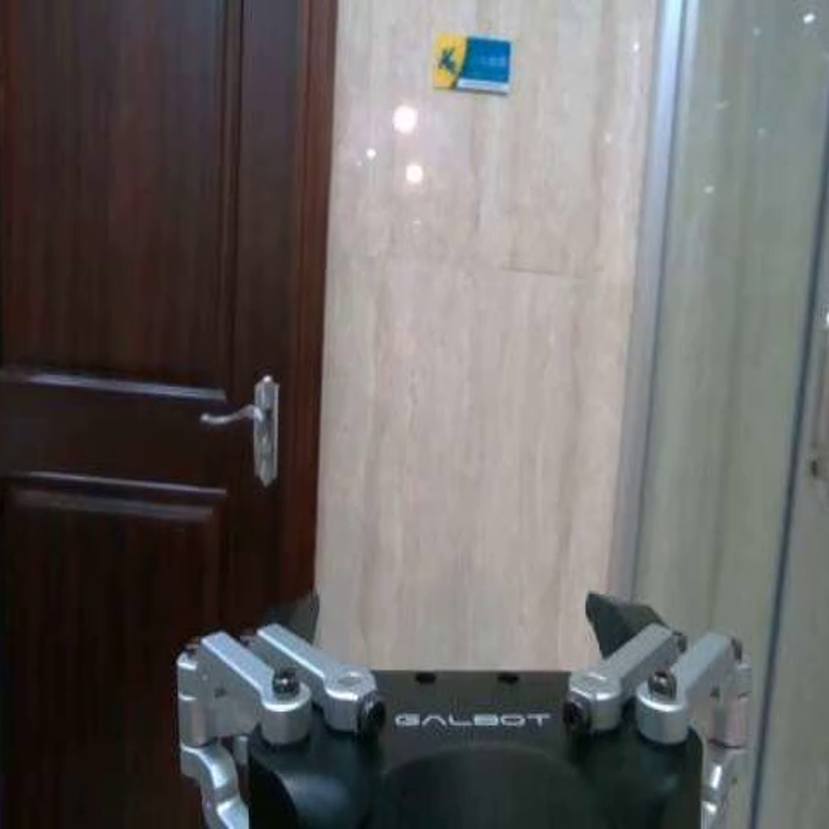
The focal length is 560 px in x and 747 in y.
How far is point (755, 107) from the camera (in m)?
0.705
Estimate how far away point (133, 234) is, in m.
1.023
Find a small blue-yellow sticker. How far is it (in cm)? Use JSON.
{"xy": [472, 64], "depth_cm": 91.3}
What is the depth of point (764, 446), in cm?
62.1
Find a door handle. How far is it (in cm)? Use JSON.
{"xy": [259, 413], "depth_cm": 103.9}
